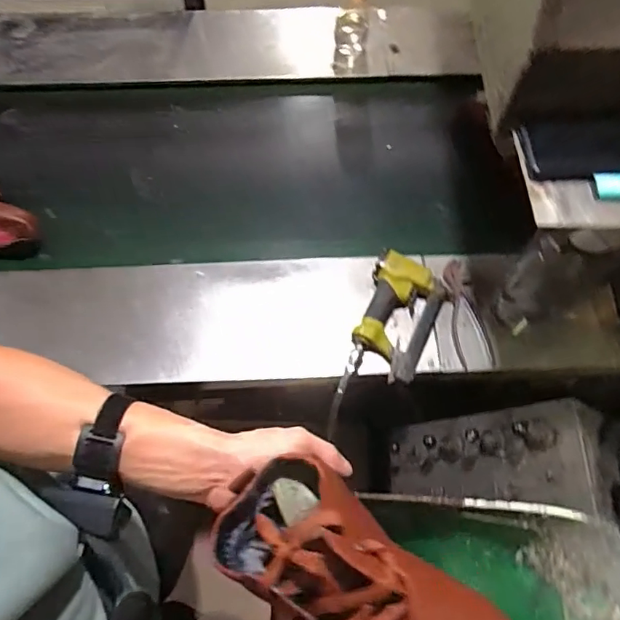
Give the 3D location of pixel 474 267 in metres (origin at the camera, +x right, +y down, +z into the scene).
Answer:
(0.297, -0.077, 0.942)

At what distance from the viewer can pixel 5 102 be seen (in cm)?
107.7

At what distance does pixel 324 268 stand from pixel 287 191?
32.8 cm

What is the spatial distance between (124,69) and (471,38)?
2.629 ft

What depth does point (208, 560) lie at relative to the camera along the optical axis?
150.9 centimetres

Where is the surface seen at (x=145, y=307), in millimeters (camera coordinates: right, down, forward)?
(-287, -4, 908)

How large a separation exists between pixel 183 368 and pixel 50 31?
0.858 m

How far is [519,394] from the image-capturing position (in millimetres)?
961

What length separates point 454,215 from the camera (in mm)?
1227

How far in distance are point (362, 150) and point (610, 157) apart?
0.608 meters

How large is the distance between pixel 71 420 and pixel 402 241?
0.963 m

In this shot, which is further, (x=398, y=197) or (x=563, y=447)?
(x=398, y=197)

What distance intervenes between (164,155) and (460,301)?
68.9 centimetres

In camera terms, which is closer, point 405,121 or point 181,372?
point 181,372

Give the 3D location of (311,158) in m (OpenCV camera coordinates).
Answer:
(0.004, -0.335, 1.150)

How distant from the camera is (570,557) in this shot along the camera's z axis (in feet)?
2.173

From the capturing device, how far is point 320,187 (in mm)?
1186

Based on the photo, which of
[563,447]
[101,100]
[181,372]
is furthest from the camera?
[101,100]

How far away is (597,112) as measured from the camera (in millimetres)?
569

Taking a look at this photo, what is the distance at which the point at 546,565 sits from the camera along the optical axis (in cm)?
67.4

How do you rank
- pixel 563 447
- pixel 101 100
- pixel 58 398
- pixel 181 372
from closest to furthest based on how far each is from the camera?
1. pixel 58 398
2. pixel 563 447
3. pixel 181 372
4. pixel 101 100

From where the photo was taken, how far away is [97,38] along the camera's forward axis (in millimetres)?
1194

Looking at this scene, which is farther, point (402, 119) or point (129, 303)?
point (402, 119)
